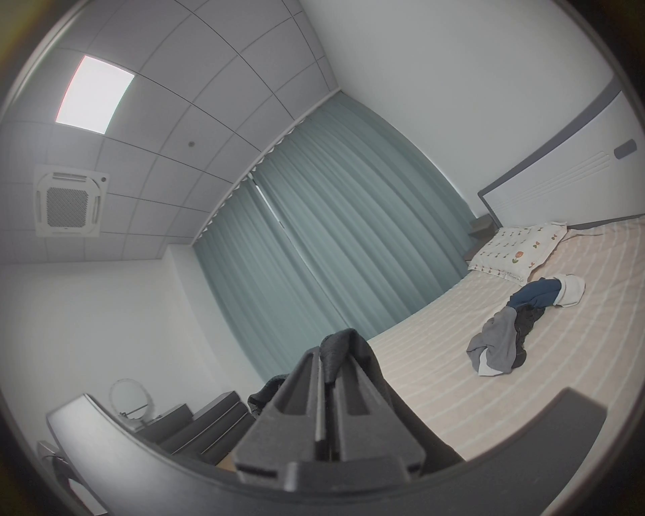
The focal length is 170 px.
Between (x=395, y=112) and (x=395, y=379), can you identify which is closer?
(x=395, y=379)

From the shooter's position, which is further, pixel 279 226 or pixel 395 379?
pixel 279 226

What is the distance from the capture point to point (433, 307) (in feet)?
3.669

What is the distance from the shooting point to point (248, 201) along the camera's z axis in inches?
85.92

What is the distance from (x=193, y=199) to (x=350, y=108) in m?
2.329

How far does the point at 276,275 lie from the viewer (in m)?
2.036

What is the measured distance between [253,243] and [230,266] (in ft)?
1.760

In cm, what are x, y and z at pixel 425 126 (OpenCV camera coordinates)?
(87.6, -111.0, 111.4)

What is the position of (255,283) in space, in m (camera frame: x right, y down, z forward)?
(-0.849, 0.327, 2.147)

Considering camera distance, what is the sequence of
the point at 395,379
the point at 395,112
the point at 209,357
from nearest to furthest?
the point at 395,379
the point at 395,112
the point at 209,357

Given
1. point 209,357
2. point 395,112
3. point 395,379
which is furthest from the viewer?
point 209,357

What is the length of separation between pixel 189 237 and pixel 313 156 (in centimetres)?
234.2

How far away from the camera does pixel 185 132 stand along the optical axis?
1192mm

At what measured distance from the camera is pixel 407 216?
155.5 centimetres

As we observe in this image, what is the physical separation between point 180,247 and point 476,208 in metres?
3.963

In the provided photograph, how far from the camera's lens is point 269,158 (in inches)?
81.50

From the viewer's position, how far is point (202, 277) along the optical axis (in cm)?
246.3

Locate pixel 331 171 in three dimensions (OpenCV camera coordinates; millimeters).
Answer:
(102, -958, 1794)

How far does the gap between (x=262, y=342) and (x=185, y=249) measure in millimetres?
1982

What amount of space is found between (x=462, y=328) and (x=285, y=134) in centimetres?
262.4

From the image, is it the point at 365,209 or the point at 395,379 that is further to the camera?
the point at 365,209

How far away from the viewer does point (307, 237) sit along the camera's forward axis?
74.60 inches

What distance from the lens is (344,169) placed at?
1744 millimetres
